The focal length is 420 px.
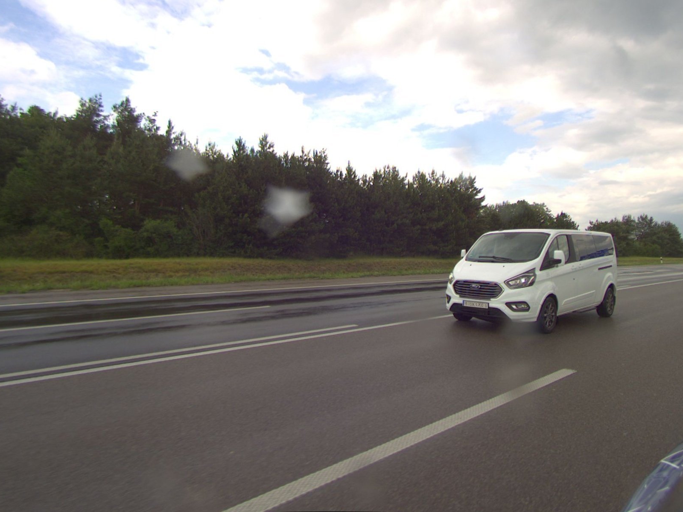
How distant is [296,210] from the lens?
91.9 feet

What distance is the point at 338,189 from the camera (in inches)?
1395

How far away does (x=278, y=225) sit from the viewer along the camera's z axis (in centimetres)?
2770

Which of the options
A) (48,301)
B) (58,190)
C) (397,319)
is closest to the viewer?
(397,319)

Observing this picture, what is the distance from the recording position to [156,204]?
29.8 metres

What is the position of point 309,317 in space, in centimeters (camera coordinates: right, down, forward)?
(-69, 128, 916)

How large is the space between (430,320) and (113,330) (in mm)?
6176

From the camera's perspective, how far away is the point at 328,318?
9.17 m

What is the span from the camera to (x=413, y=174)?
42.0 m

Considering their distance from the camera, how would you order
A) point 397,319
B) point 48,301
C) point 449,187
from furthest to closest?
point 449,187 → point 48,301 → point 397,319

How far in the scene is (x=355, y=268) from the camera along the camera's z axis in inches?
1157

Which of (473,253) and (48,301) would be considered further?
(48,301)

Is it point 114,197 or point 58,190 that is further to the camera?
point 114,197

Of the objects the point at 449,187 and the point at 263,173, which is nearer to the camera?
the point at 263,173

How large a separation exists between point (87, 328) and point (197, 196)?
66.4ft

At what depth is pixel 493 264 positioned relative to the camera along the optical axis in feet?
27.9

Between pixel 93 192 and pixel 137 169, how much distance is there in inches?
127

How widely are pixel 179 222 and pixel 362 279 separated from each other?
43.8ft

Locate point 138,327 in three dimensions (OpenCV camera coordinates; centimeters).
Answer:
(-374, 128, 775)

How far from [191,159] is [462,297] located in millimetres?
25795

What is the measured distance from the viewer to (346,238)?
32.5m

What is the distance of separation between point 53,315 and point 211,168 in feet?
86.7

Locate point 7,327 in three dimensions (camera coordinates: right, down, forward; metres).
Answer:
(-6.06, 1.24, 7.59)
